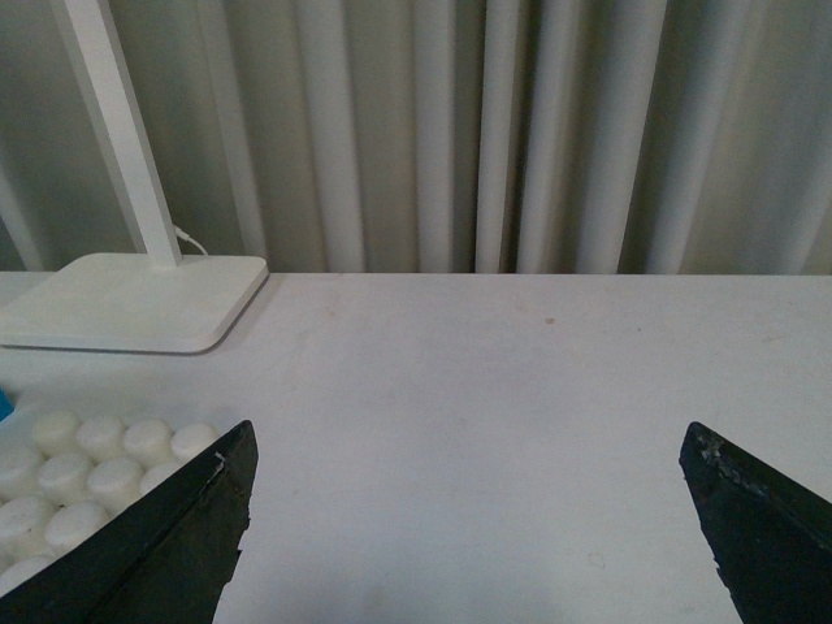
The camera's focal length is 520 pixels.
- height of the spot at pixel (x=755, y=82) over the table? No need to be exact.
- ~7 inches
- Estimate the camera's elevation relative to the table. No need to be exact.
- ~10 inches
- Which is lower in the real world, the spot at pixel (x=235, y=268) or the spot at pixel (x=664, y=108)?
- the spot at pixel (x=235, y=268)
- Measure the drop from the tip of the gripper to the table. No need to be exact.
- ~7 inches
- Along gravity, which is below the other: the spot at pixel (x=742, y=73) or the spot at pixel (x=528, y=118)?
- the spot at pixel (x=528, y=118)
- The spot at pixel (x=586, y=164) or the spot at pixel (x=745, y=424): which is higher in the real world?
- the spot at pixel (x=586, y=164)
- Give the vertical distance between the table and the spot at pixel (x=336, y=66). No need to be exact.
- ~8 inches
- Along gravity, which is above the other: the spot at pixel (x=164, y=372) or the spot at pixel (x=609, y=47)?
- the spot at pixel (x=609, y=47)
